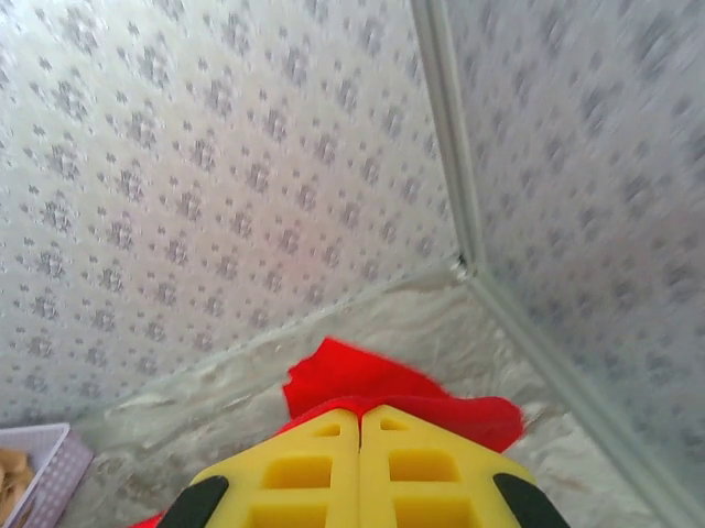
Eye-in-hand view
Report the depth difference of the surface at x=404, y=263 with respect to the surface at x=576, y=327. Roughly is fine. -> 25 centimeters
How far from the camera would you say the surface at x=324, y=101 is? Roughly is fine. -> 64 centimeters
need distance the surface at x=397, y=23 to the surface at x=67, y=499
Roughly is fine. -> 88 centimeters
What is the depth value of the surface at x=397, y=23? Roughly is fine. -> 61 centimeters
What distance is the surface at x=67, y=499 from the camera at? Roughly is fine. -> 67 centimeters
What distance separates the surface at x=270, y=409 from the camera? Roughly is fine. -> 69 centimeters
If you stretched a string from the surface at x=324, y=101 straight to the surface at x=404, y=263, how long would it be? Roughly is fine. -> 35 centimeters
